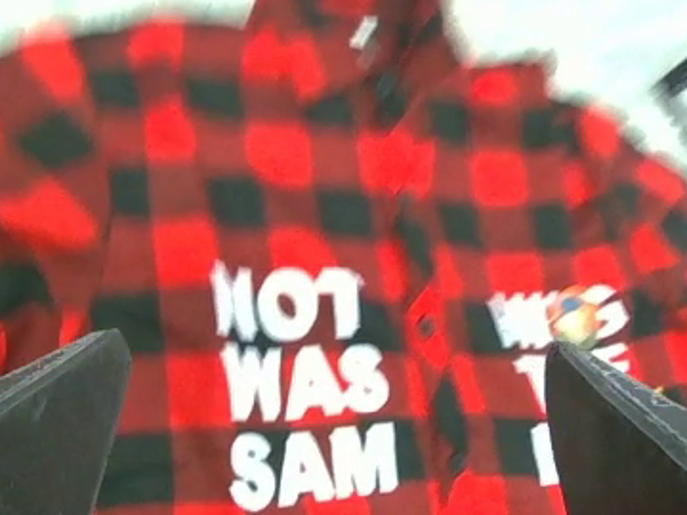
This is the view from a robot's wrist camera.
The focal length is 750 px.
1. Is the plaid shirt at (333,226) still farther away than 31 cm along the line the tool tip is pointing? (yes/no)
no
